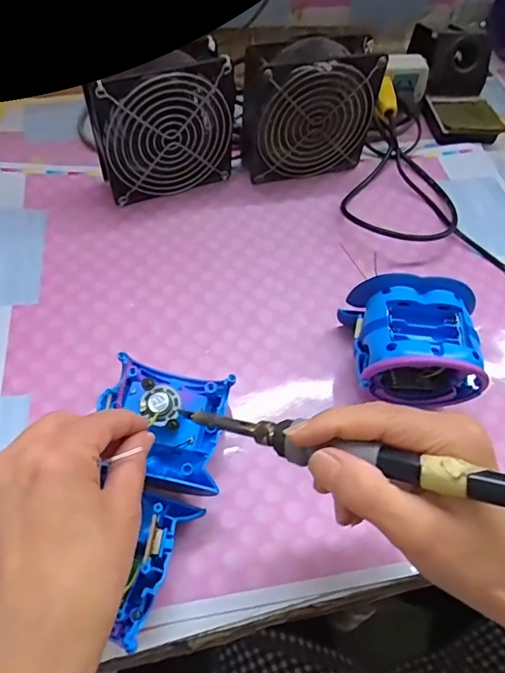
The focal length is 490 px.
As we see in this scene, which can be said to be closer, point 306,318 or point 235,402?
point 235,402

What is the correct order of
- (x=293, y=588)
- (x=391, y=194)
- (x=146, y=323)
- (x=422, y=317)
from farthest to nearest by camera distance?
1. (x=391, y=194)
2. (x=146, y=323)
3. (x=422, y=317)
4. (x=293, y=588)

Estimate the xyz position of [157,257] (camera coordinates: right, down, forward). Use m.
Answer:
(-0.084, -0.070, 0.428)

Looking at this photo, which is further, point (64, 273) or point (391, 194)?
point (391, 194)

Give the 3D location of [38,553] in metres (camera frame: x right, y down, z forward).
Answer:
(-0.083, 0.084, 0.187)

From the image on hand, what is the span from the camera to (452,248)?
0.458 m

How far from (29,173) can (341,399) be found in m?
0.364

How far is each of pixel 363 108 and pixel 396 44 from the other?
0.285 metres

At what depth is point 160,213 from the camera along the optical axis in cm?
46.2

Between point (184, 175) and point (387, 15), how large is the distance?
1.251 ft

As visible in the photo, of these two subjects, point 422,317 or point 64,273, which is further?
point 64,273

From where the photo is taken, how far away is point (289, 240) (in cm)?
44.8

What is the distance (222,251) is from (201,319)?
0.078 metres

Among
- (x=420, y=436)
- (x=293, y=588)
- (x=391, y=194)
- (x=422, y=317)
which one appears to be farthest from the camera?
(x=391, y=194)

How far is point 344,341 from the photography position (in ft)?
1.278

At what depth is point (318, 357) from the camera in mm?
382

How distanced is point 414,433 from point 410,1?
0.625 m

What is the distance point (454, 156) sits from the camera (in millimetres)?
533

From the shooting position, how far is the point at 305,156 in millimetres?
478

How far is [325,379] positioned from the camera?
370mm

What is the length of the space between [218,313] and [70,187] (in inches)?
7.99

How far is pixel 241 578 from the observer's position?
0.291m

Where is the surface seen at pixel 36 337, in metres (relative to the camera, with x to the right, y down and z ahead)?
(-0.167, 0.001, 0.376)
